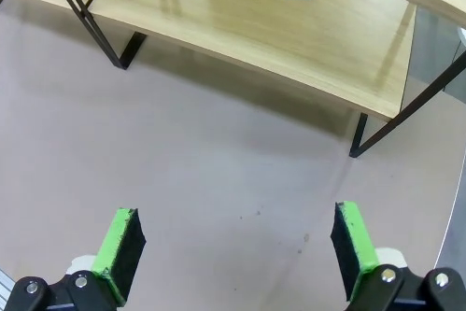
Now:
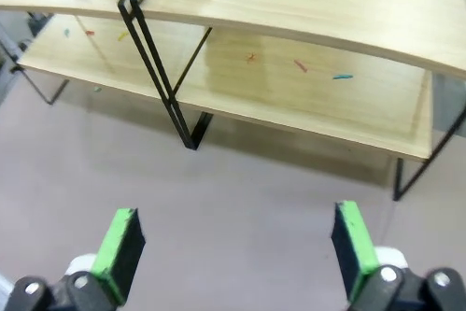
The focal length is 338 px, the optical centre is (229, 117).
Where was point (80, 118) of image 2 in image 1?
[14, 30]
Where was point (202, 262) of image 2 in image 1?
[117, 202]
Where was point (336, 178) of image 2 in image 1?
[283, 120]
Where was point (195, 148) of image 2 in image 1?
[125, 67]
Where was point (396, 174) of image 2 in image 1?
[357, 126]
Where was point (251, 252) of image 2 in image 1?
[172, 196]
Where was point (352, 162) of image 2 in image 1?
[306, 102]
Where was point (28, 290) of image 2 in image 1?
on the gripper
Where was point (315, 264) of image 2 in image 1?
[243, 220]
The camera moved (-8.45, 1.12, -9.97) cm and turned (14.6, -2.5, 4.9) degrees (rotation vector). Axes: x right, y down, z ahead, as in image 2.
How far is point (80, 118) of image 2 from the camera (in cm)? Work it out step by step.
In image 1: (14, 30)
Lens distortion: too large to triangulate
Estimated depth ~ 73.1 cm
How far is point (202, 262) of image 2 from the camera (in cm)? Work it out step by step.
In image 1: (117, 202)
Lens distortion: too large to triangulate
Estimated depth ~ 53.3 cm
